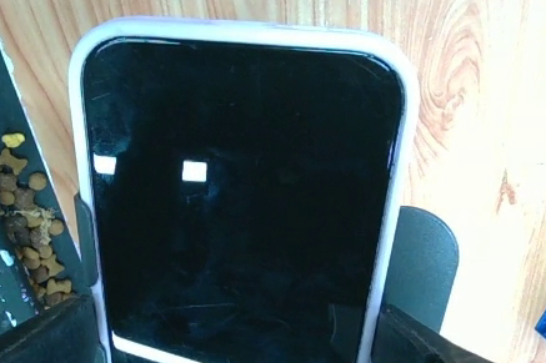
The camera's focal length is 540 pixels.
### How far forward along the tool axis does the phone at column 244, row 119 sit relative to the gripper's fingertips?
0.010 m

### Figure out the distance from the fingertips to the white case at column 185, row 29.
0.075 m

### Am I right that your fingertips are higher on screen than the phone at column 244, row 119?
no

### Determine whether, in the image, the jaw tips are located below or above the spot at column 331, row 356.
above

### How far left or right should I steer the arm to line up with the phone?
right 0.004 m

